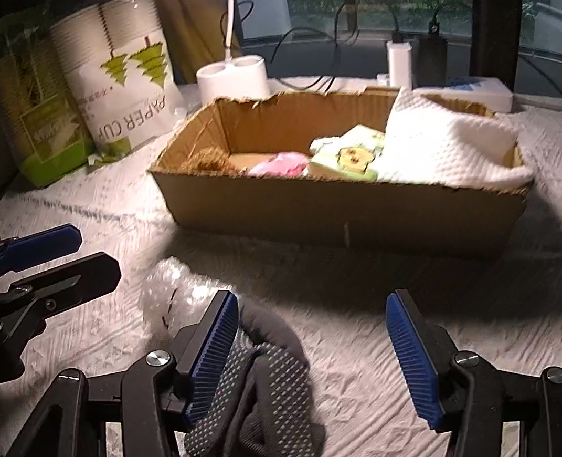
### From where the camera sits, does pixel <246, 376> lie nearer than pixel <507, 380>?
no

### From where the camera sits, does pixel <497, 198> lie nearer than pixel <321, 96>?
yes

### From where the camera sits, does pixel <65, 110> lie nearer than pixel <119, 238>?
no

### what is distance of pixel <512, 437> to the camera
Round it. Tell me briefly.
4 inches.

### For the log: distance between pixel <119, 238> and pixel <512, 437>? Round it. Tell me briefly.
roughly 13 inches

